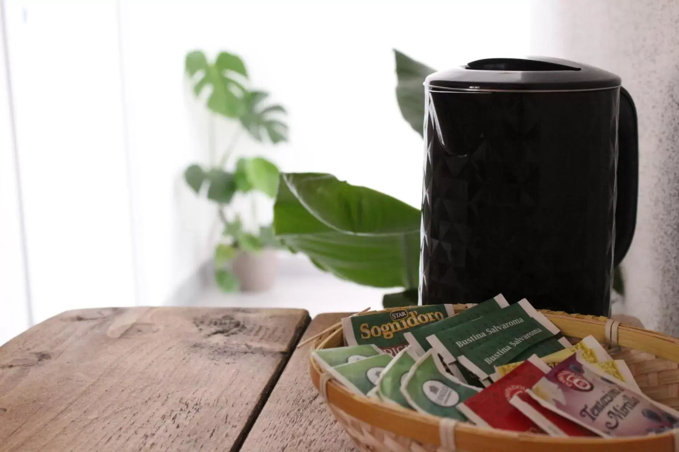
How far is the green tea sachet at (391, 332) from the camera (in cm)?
52.4
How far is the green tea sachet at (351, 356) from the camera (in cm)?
45.9
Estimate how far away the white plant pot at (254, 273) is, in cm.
315.4
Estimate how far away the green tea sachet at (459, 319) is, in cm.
51.3
